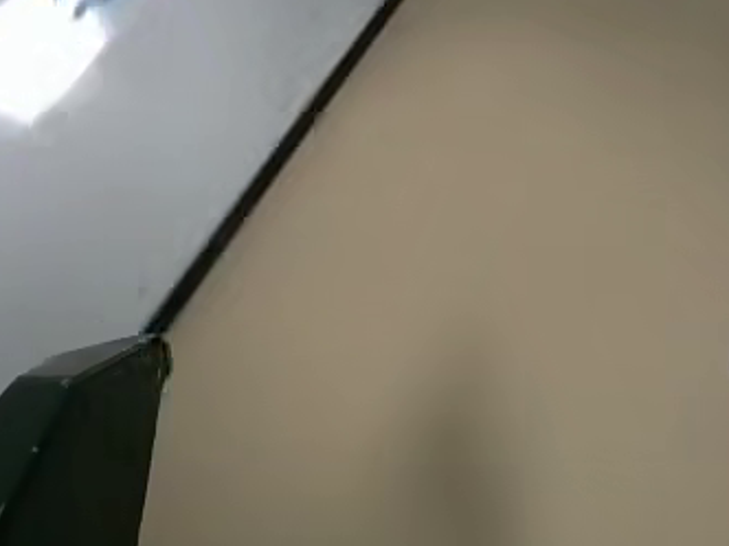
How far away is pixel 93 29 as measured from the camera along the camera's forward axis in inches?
7.50

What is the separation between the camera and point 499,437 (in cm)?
18.4

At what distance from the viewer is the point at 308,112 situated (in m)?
0.220

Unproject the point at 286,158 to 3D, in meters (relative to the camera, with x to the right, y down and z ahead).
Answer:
(-0.019, -0.028, 0.212)

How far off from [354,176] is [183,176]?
4.6cm

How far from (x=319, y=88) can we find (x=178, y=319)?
0.242 ft

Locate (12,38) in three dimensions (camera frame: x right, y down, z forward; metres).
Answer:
(-0.072, -0.048, 0.179)

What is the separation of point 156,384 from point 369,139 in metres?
0.139

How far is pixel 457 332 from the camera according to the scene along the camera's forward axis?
19.9 centimetres

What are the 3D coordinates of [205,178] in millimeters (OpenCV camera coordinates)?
(-36, -21, 197)

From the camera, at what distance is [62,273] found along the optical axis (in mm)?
171

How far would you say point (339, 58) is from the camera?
0.231m

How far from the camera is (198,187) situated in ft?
0.642

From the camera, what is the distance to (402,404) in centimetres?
18.5

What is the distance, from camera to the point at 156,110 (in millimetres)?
194

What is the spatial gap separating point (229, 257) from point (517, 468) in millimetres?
79

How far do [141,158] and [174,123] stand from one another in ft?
0.042
